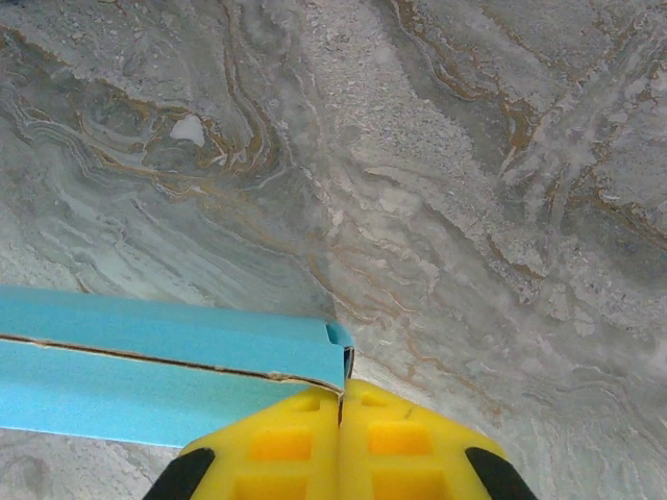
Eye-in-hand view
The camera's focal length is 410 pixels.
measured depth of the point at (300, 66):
25.0 centimeters.
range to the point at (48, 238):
23.8 centimeters.
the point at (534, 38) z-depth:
25.0 centimeters.
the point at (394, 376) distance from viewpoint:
22.7 centimeters.
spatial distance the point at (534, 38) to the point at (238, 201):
20.8 centimeters.
